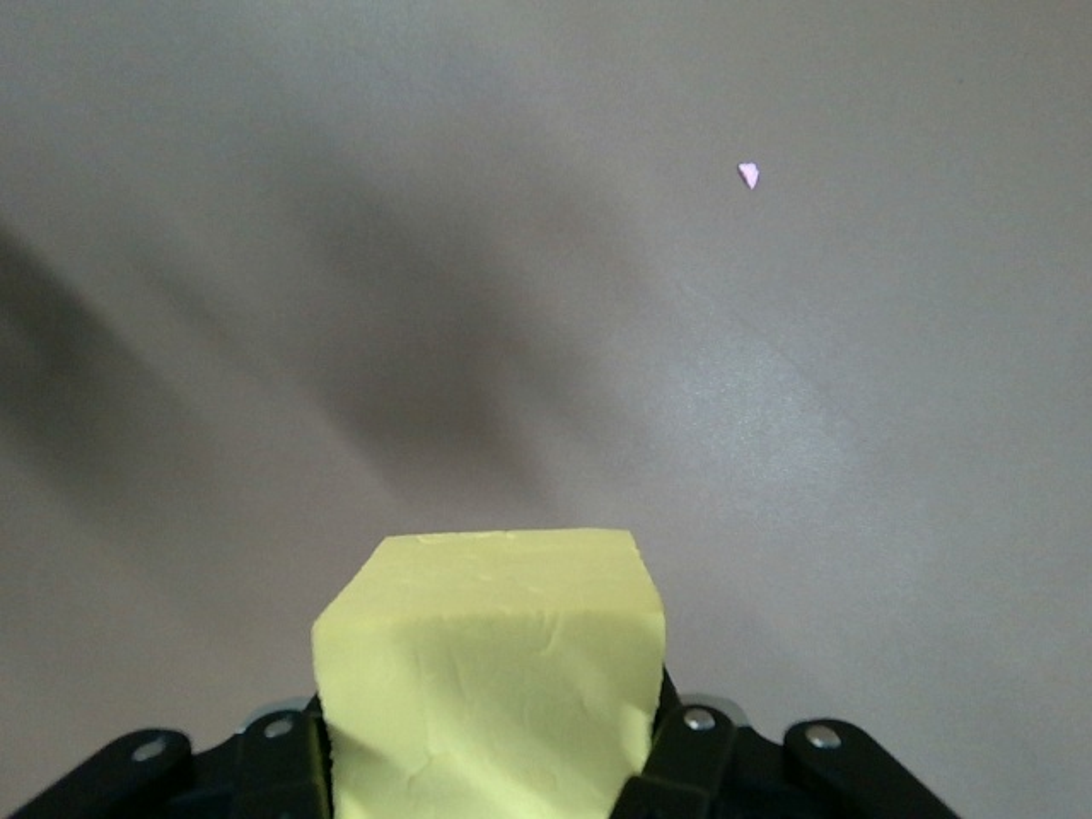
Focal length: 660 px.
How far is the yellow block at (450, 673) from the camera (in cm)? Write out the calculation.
Physical size: about 6.1 cm
Edges: (316, 673), (661, 673)
Apparent size = 661 - 316 = 345 px
Depth = focal length * physical size / apparent size = 660 * 6.1 / 345 = 11.7 cm
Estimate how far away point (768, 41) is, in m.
0.261
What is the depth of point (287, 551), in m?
0.318
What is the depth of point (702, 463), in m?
0.296
